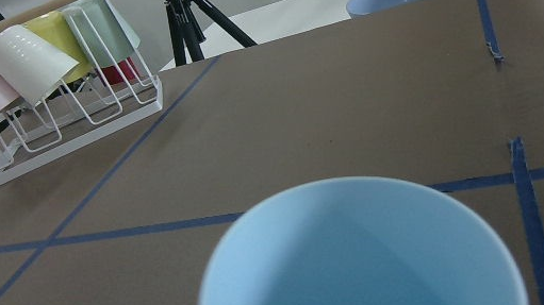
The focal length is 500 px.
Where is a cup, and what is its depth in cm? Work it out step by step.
Pixel: (25, 58)
Opposite edges: (2, 32), (57, 86)
Apparent size = sqrt((57 - 2)^2 + (86 - 32)^2) = 77 px
True size ≈ 8.8 cm
Distance = focal length * true size / apparent size = 500 * 8.8 / 77 = 57.1 cm
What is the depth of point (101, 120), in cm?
66.1
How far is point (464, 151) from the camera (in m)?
0.346
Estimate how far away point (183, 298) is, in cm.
31.4
